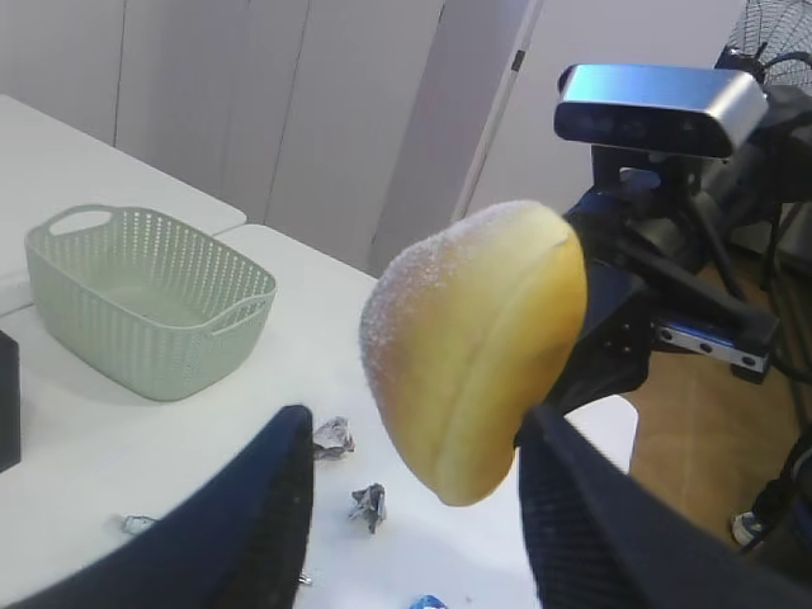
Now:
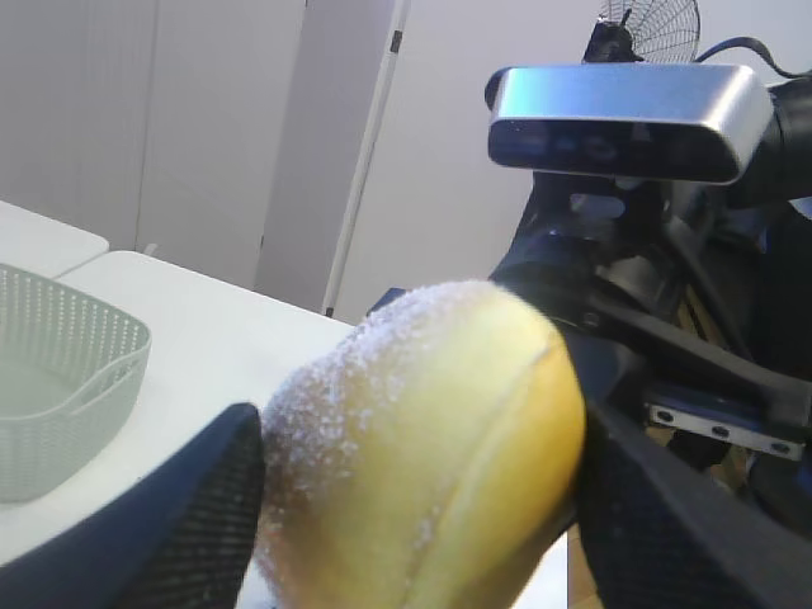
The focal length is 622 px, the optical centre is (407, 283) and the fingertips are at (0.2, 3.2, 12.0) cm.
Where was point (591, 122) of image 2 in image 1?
[628, 107]
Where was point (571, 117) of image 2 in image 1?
[614, 102]
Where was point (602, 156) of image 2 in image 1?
[636, 134]
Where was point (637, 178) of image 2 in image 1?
[662, 153]
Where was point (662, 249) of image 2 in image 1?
[687, 215]
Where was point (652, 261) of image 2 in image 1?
[677, 224]
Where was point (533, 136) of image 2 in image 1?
[587, 115]
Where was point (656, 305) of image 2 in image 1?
[672, 253]
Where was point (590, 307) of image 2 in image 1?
[620, 250]
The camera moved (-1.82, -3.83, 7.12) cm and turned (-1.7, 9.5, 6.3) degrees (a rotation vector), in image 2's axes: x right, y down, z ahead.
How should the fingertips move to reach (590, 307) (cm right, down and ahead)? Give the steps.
Match in image 1: (620, 250)
Lens distortion: small
Corrected for the turn = (620, 250) rotated by (1.7, -9.5, -6.3) degrees = (505, 216)
Shift in y = 216 - 307 = -91 px
Pixels from centre = 216 - 283 = -67 px
Depth = (focal length * move down - pixels from centre * move ahead) / shift = (622 * (-3.83) - (-67) * 7.12) / (-91) = (-2382.26 - (-477.04)) / (-91) = -1905.22 / (-91) = 20.9 cm
Right of the camera = (x - centre x) * depth / focal length = (590 - 407) * 20.9 / 622 = 6.1 cm
Down from the camera = (y - centre y) * depth / focal length = (307 - 283) * 20.9 / 622 = 0.8 cm
Offset = (right, down, depth) - fingertips = (6.1, 0.8, 20.9) - (0.2, 3.2, 12.0) = (5.9, -2.4, 8.9) cm
Between the fingers? no
